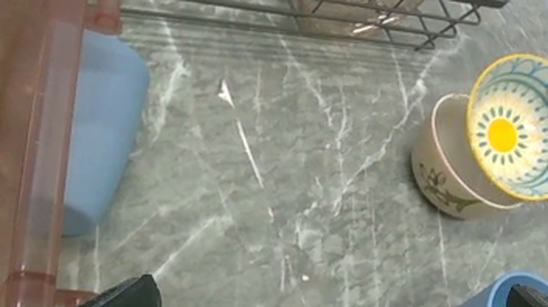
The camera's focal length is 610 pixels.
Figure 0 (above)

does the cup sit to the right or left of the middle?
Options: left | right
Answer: right
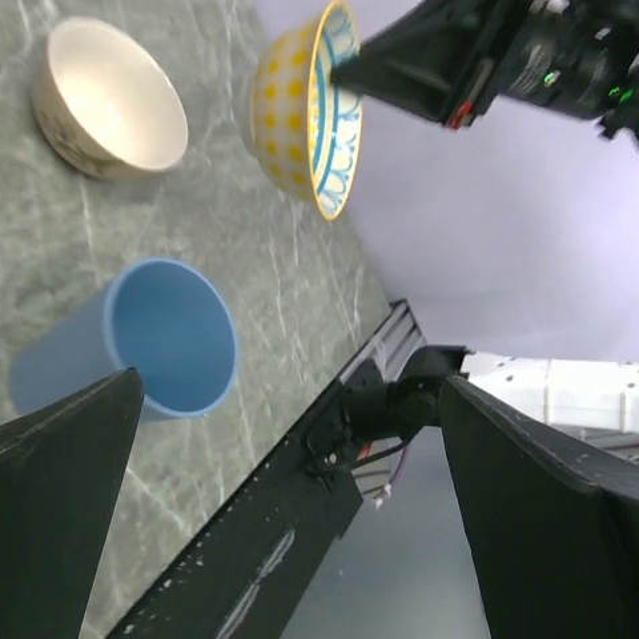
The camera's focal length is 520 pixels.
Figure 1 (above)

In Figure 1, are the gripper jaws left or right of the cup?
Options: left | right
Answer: right
